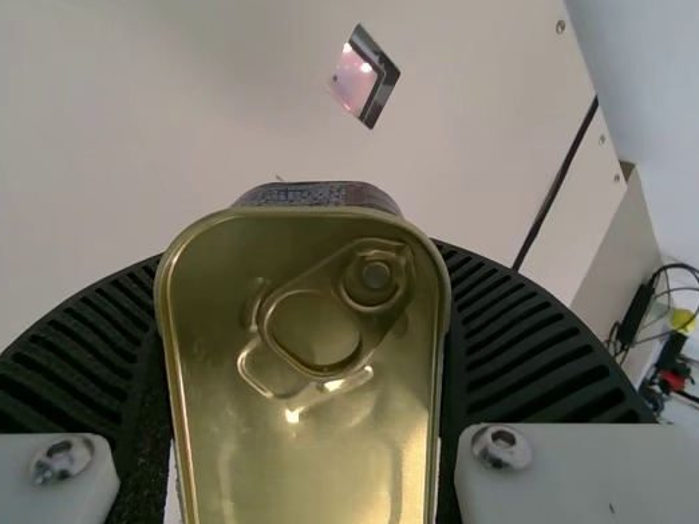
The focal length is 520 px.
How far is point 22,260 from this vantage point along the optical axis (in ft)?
0.839

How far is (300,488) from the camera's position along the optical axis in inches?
4.44

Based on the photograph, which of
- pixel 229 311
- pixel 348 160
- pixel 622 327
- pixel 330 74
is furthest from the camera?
pixel 622 327

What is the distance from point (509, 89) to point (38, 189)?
0.434 metres

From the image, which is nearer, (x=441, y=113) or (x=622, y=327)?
(x=441, y=113)

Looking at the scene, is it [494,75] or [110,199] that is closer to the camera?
[110,199]

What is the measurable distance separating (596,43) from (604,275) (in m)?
0.520

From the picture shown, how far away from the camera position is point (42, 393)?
82 millimetres

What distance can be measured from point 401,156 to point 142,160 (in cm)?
22.0

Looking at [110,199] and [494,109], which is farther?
[494,109]

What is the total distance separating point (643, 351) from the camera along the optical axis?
1654 mm

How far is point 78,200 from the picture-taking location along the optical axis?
10.41 inches

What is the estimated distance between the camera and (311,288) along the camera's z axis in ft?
0.339

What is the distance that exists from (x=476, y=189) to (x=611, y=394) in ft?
1.559

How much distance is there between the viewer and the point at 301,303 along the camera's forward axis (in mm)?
104

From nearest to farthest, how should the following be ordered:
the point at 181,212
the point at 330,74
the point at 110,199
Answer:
the point at 110,199 → the point at 181,212 → the point at 330,74

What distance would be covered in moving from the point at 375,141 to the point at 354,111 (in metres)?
0.035

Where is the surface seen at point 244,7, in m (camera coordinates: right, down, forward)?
(-0.059, -0.144, 0.291)

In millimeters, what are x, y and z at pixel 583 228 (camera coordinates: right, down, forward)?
(367, -53, 815)

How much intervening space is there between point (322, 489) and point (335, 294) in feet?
0.143

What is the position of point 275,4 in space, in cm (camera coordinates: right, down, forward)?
(-4.4, -15.2, 30.4)

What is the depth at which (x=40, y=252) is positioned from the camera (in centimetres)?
26.0

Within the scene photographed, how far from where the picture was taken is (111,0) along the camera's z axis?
9.54 inches
